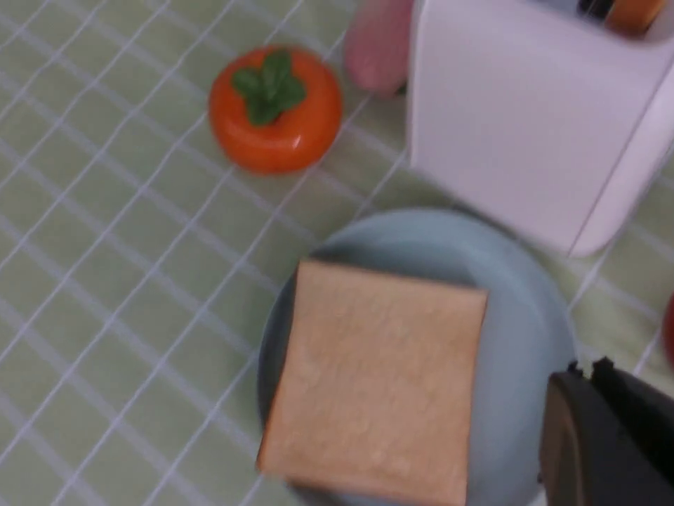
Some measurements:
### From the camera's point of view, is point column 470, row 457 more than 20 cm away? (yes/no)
yes

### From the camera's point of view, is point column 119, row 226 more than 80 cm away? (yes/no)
no

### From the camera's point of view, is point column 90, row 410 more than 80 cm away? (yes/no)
no

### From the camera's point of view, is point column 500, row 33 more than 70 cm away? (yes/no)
no

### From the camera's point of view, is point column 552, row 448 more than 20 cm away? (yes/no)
no

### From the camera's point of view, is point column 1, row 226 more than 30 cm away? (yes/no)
yes

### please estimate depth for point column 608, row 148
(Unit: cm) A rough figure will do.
29 cm

